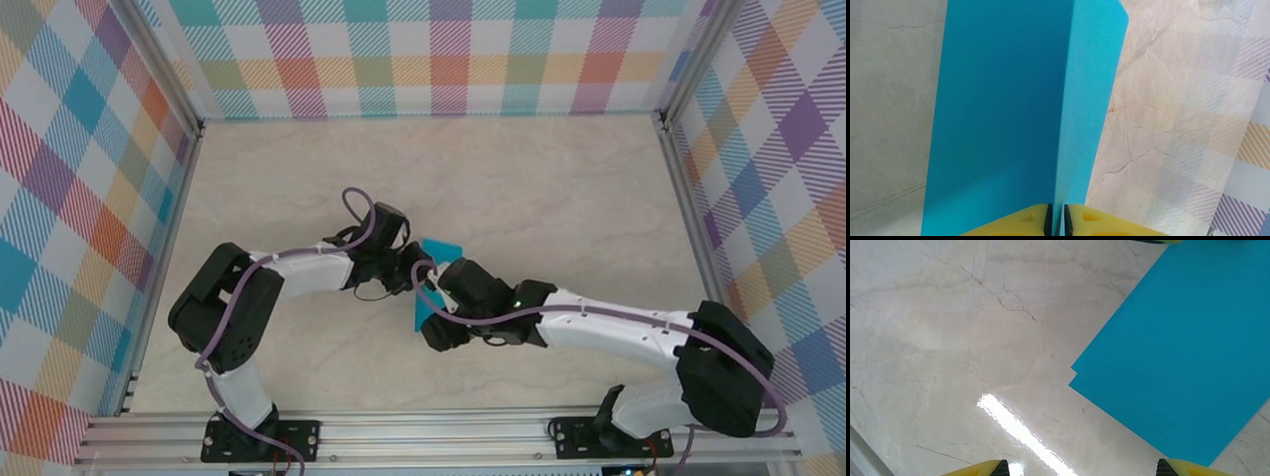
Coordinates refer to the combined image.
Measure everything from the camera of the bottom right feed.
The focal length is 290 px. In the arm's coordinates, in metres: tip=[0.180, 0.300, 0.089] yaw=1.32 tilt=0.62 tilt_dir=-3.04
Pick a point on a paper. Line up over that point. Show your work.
Paper: pixel (1205, 358)
Where the gripper would land: (1114, 440)
Offset right in the picture ~ 0.052 m
Offset up in the picture ~ 0.046 m
Picture right, in the arm's axes = (cos(yaw), sin(yaw)) = (cos(1.32), sin(1.32)) = (0.248, 0.969)
Picture up, in the arm's axes = (-sin(yaw), cos(yaw)) = (-0.969, 0.248)
Move = offset right * picture right + offset up * picture up = 0.052 * (0.248, 0.969) + 0.046 * (-0.969, 0.248) = (-0.032, 0.062) m
Goal = tip + move = (0.180, 0.300) + (-0.032, 0.062) = (0.148, 0.362) m
Length of the move = sqrt((-0.032)**2 + 0.062**2) = 0.070 m
Lined up to begin with (within 0.02 m)? 0.070 >= 0.02, so no
